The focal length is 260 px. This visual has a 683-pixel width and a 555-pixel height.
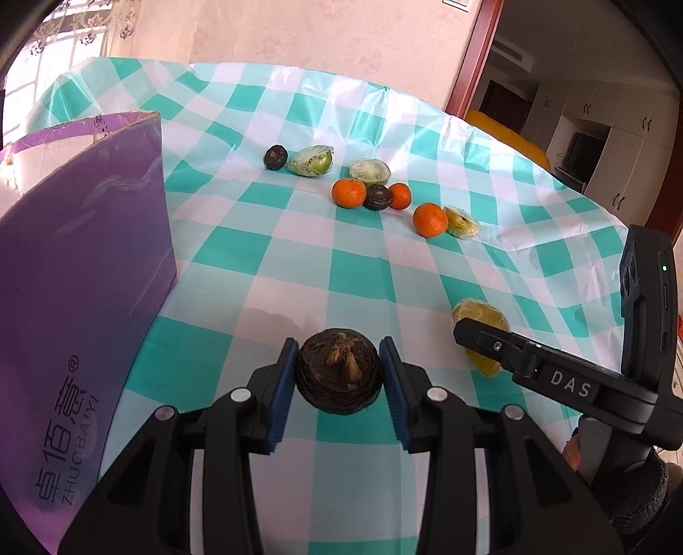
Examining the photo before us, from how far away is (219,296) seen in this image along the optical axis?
0.171 meters

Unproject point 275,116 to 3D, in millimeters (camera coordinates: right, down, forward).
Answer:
(-109, -274, 368)

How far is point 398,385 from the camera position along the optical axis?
83mm

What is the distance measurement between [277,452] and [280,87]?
49.1 centimetres

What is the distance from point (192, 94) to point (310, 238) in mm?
345

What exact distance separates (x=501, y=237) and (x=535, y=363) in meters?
0.370

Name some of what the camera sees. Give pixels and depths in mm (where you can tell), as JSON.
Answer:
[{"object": "purple cardboard box", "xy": [85, 255]}, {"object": "teal-and-white checked tablecloth", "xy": [299, 238], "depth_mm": 245}]

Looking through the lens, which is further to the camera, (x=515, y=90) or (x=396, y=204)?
(x=515, y=90)

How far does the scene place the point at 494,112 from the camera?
3.002 m

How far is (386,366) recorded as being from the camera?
3.86 inches

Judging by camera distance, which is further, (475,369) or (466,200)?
(466,200)

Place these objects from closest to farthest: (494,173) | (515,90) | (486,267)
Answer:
(486,267)
(494,173)
(515,90)

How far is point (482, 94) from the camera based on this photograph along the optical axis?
2978mm

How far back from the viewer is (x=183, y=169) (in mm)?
280

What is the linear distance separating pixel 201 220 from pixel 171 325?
0.419 ft

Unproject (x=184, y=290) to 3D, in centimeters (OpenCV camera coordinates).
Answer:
(-11.2, 0.6, 16.5)

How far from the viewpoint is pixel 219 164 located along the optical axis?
31.3 cm

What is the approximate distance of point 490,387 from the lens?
167 mm
